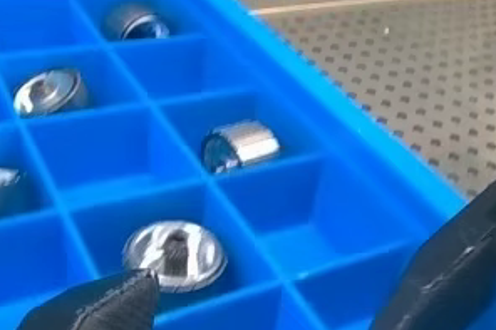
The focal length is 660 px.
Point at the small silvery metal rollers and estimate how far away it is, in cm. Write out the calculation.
Pixel: (175, 255)
Opposite edges: (137, 230), (216, 279)
Size in pixels = √((216 − 137)² + (279 − 230)²) = 93 px
Actual size ≈ 3.1 cm
Distance = focal length × actual size ÷ size in pixels = 660 × 3.1 ÷ 93 = 22.0 cm
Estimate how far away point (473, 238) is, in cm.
15.9
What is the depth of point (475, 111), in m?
0.40
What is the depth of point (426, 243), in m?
0.17
